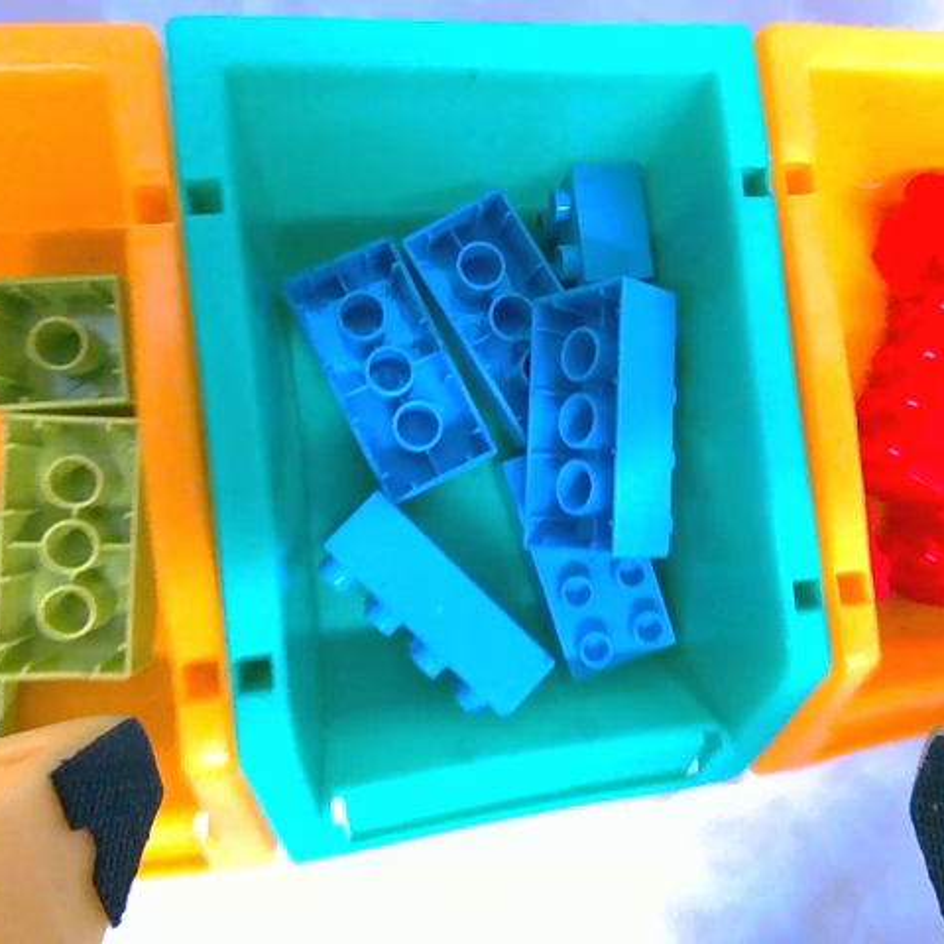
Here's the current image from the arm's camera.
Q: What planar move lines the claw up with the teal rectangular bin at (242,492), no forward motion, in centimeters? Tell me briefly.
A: 5 cm left and 1 cm up to line up with the teal rectangular bin at (242,492).
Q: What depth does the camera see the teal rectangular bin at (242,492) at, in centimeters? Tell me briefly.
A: The depth is 14 cm.
